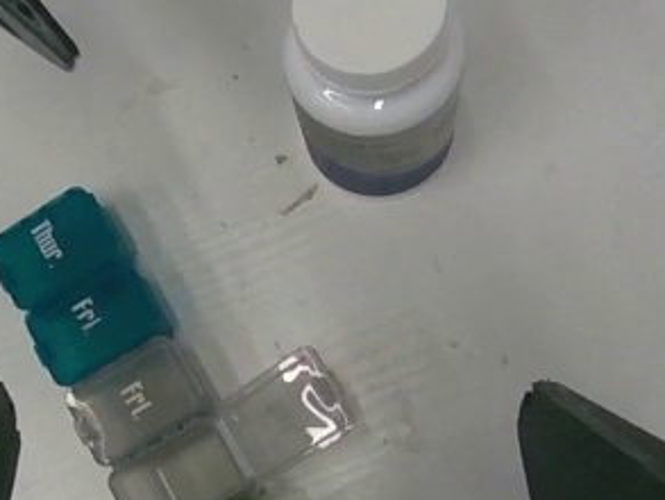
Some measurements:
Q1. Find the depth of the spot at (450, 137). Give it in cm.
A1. 28.5 cm.

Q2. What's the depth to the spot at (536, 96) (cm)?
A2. 30.5 cm.

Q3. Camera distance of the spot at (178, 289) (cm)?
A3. 29.9 cm.

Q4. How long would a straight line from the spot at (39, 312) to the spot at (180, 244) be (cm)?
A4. 5.3 cm.

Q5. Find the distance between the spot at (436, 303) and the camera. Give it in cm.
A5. 29.1 cm.

